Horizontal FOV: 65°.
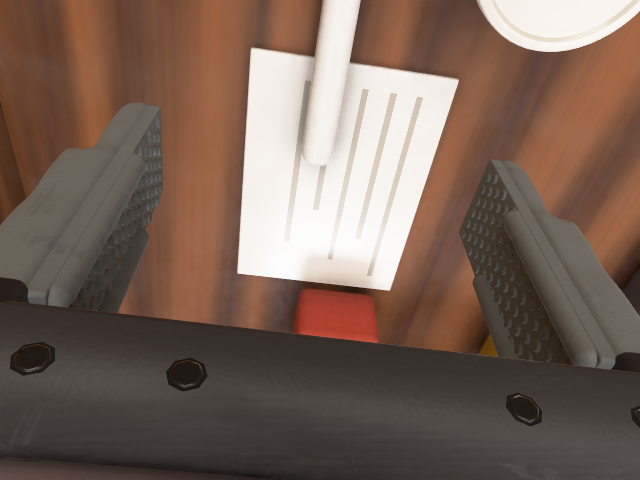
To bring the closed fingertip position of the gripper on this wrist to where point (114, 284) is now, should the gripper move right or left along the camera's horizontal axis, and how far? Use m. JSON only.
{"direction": "left", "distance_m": 0.048}

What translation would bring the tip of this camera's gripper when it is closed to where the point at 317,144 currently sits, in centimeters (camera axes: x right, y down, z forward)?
(-0.3, -4.5, 18.8)

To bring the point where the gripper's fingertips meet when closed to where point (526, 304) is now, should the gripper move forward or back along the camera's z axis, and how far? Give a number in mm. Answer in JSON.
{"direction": "back", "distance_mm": 35}

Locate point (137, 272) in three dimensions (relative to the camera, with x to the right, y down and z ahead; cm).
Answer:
(-16.4, 2.9, 45.1)

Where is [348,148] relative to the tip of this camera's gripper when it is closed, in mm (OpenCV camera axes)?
(20, -47, 216)

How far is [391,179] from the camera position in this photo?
1.262 feet

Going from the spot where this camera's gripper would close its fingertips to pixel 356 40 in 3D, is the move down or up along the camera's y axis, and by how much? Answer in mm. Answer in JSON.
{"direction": "up", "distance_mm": 109}

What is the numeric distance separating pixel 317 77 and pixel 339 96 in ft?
0.062

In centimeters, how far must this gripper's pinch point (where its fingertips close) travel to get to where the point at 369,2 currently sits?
20.3

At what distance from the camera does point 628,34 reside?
32.0 centimetres

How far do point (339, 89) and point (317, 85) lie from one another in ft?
0.047

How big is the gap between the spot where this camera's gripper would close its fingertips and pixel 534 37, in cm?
17.0

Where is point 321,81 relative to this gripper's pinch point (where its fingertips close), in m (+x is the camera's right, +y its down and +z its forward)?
(0.000, -0.080, 0.163)

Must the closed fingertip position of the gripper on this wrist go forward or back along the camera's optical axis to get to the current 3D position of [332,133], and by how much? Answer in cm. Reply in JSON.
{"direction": "forward", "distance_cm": 18.6}

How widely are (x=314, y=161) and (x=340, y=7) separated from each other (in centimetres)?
10.1

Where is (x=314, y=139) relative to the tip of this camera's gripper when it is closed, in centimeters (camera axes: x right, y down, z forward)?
(-0.5, -4.8, 18.7)

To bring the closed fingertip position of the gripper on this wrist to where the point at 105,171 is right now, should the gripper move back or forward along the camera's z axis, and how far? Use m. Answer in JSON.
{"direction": "back", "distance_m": 0.043}

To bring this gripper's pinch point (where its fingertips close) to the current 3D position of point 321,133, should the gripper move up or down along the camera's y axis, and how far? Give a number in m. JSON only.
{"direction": "up", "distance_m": 0.051}

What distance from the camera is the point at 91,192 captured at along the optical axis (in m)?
0.103

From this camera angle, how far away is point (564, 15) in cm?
24.9
